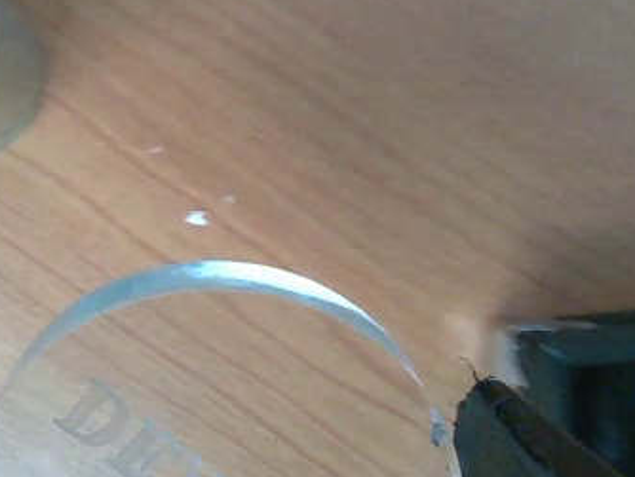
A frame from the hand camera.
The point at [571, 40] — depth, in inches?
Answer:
Close to 8.0 inches.
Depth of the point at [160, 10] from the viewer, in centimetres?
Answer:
Depth: 18.0 centimetres.
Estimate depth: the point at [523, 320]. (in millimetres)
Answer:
210 millimetres, roughly.
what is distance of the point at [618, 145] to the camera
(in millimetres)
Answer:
210 millimetres.
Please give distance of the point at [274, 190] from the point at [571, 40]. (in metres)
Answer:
They're about 0.089 metres apart.
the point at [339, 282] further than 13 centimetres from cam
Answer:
Yes.
